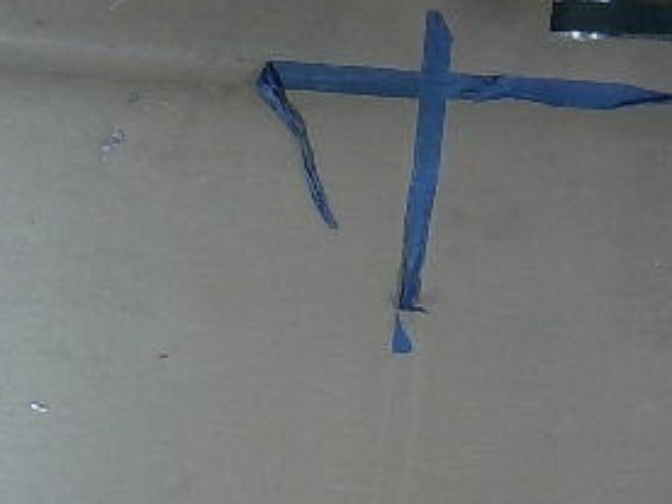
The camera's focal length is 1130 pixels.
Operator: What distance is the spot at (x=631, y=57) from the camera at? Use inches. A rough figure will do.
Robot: The depth is 17 inches.
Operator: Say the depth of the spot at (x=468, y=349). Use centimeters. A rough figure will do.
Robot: 44 centimeters from the camera.
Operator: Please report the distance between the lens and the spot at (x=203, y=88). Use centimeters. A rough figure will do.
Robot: Depth: 43 centimeters.
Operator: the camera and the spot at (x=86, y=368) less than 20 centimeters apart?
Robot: No.
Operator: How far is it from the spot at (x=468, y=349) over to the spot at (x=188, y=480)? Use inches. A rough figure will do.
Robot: Somewhere around 5 inches.
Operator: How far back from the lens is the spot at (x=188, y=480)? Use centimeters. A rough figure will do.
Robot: Roughly 44 centimeters from the viewpoint.
